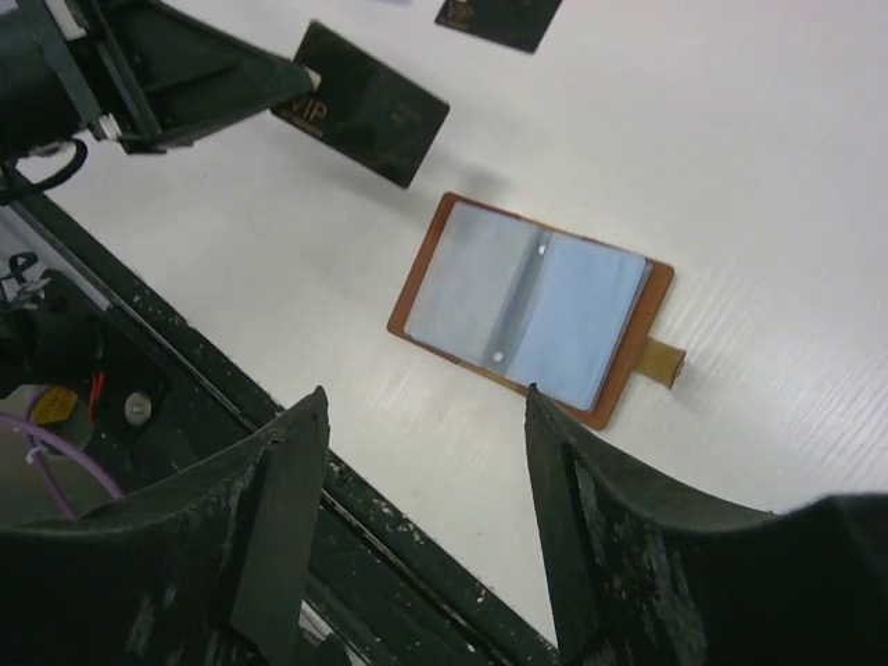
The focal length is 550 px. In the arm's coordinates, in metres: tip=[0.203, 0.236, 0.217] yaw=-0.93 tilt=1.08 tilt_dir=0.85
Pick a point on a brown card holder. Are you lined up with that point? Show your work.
Brown card holder: pixel (643, 354)
Going straight down, the gripper lands at: (557, 418)
Gap right in the image: about 0.052 m
Gap up in the image: about 0.035 m
Image right, in the arm's axes = (cos(yaw), sin(yaw)) = (cos(-0.93), sin(-0.93)) = (0.598, -0.802)
Image up, in the arm's axes = (-sin(yaw), cos(yaw)) = (0.802, 0.598)
Move = gap right * image right + gap up * image up = 0.052 * (0.598, -0.802) + 0.035 * (0.802, 0.598) = (0.059, -0.021) m
Goal = tip + move = (0.203, 0.236) + (0.059, -0.021) = (0.262, 0.215) m
Length of the move = sqrt(0.059^2 + (-0.021)^2) = 0.063 m
Lined up (within 0.02 m)? 0.063 >= 0.02, so no
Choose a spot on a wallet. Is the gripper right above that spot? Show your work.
Wallet: pixel (522, 301)
Going straight down, the gripper lands at: (557, 418)
Gap right in the image: about -0.016 m
Gap up in the image: about 0.071 m
Image right, in the arm's axes = (cos(yaw), sin(yaw)) = (cos(-0.93), sin(-0.93)) = (0.598, -0.802)
Image up, in the arm's axes = (-sin(yaw), cos(yaw)) = (0.802, 0.598)
Move = gap right * image right + gap up * image up = -0.016 * (0.598, -0.802) + 0.071 * (0.802, 0.598) = (0.047, 0.055) m
Goal = tip + move = (0.203, 0.236) + (0.047, 0.055) = (0.250, 0.291) m
Length of the move = sqrt(0.047^2 + 0.055^2) = 0.072 m
Lined up (within 0.02 m)? 0.072 >= 0.02, so no
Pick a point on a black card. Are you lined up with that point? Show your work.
Black card: pixel (371, 114)
Going straight down, the gripper lands at: (557, 418)
Gap right in the image: about -0.075 m
Gap up in the image: about 0.162 m
Image right, in the arm's axes = (cos(yaw), sin(yaw)) = (cos(-0.93), sin(-0.93)) = (0.598, -0.802)
Image up, in the arm's axes = (-sin(yaw), cos(yaw)) = (0.802, 0.598)
Move = gap right * image right + gap up * image up = -0.075 * (0.598, -0.802) + 0.162 * (0.802, 0.598) = (0.085, 0.157) m
Goal = tip + move = (0.203, 0.236) + (0.085, 0.157) = (0.288, 0.393) m
Length of the move = sqrt(0.085^2 + 0.157^2) = 0.179 m
Lined up (within 0.02 m)? 0.179 >= 0.02, so no
